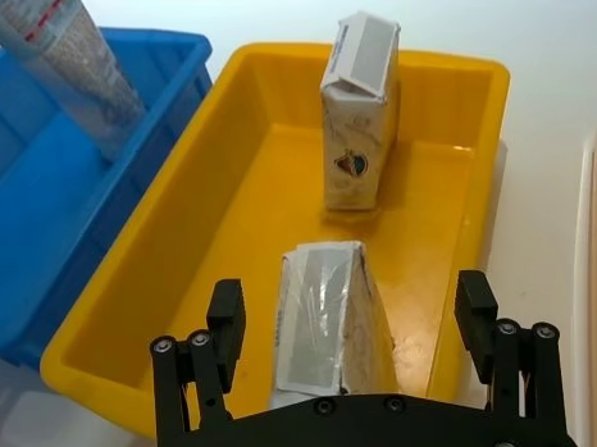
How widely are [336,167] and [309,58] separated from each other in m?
0.084

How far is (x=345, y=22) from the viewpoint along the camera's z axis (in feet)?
0.899

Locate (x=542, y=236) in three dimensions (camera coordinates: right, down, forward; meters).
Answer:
(0.151, 0.008, 0.302)

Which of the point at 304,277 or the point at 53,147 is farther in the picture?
the point at 53,147

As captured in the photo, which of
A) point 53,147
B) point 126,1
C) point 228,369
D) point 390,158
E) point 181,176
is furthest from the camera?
point 126,1

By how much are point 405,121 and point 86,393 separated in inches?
9.77

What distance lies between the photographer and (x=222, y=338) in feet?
0.536

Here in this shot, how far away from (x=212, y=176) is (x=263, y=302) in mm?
87

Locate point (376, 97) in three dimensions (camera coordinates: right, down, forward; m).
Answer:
(0.038, -0.062, 0.246)

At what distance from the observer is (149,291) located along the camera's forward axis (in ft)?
0.932

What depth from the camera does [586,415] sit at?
9.47 inches

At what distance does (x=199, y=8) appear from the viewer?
516 mm

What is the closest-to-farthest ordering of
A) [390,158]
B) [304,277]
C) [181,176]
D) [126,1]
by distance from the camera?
[304,277]
[181,176]
[390,158]
[126,1]

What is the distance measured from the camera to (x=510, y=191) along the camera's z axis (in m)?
0.324

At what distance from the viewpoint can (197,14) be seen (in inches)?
20.02

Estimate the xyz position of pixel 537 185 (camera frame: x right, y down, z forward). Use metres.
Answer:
(0.159, -0.026, 0.324)

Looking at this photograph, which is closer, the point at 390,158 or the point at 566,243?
the point at 566,243

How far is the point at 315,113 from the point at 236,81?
0.062 metres

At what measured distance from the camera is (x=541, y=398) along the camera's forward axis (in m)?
0.133

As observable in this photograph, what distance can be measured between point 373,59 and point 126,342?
0.196 metres

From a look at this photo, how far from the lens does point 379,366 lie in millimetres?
219

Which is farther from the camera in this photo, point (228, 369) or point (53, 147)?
point (53, 147)

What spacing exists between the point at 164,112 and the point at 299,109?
3.73 inches
